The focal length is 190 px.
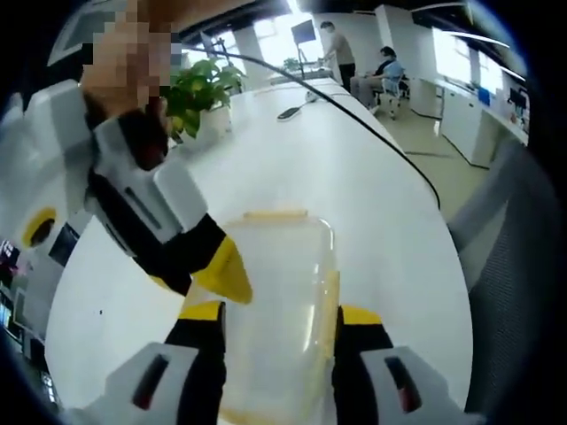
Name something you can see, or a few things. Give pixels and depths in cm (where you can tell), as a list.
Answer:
- green potted plant [199, 88]: 39.1 cm
- white oval table [354, 177]: 29.7 cm
- black cable [368, 127]
- yellow latch [330, 298]

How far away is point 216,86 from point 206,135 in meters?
0.163

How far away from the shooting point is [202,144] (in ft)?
1.754

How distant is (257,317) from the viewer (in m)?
0.180

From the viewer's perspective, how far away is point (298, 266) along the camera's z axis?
21.1cm

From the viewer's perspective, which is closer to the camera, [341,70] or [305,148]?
[305,148]

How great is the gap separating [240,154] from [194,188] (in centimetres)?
39.9

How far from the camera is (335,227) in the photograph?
23.9cm

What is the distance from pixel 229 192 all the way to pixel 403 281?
315 millimetres

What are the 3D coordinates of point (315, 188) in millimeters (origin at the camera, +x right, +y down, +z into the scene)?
(56, -50, 297)

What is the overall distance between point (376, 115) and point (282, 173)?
10.549ft

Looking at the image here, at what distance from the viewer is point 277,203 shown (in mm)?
293

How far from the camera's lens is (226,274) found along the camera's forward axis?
0.316 feet

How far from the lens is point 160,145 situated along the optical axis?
0.072 m

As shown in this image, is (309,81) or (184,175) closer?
(184,175)

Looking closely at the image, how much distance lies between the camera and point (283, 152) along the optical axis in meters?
0.401

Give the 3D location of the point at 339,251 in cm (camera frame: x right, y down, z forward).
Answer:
(7.0, 3.9, 21.4)

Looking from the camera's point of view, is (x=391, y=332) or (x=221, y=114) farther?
(x=221, y=114)
